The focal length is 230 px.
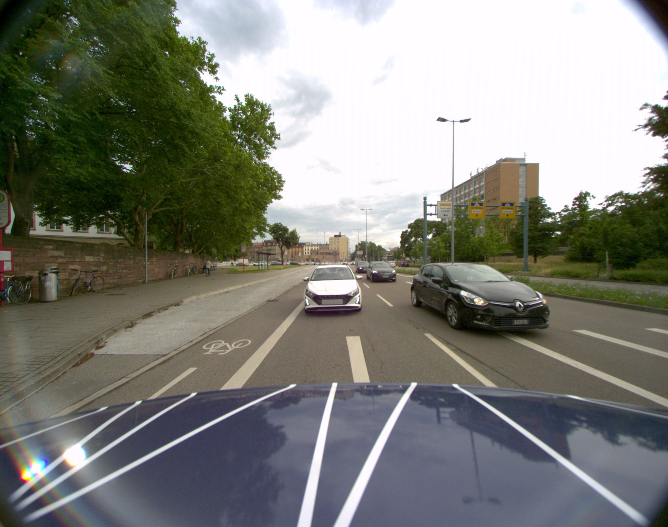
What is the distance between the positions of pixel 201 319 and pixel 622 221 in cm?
3723

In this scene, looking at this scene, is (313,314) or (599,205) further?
(599,205)

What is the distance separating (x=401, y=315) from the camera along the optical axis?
7.10 metres

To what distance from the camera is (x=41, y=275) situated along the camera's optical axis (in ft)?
25.9

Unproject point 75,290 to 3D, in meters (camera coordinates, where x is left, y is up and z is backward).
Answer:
(10.56, -1.00, -9.52)

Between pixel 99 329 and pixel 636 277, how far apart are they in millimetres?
26363

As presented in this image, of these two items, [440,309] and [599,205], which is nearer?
[440,309]

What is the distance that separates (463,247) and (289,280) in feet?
150

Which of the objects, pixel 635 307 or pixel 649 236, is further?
pixel 649 236

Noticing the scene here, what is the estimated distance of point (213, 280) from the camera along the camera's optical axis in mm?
17919

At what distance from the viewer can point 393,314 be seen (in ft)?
23.6

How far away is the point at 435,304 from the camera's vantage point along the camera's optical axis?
596cm

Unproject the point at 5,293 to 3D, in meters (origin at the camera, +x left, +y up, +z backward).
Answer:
(10.10, -0.82, -7.17)

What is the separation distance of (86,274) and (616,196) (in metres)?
48.3

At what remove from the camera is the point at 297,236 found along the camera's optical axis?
61471 mm

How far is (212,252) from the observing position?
48.2 m

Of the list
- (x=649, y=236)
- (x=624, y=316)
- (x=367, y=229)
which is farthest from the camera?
(x=367, y=229)

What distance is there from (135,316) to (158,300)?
8.76 ft

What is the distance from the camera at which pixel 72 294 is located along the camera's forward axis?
31.3ft

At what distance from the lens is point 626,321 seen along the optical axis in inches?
226

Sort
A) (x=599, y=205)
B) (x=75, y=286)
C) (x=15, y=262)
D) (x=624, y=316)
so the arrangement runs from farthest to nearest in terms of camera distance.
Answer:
(x=599, y=205) > (x=75, y=286) > (x=15, y=262) > (x=624, y=316)

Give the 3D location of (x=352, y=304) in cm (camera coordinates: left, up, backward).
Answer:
(-48, -105, -651)

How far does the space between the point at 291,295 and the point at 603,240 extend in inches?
872
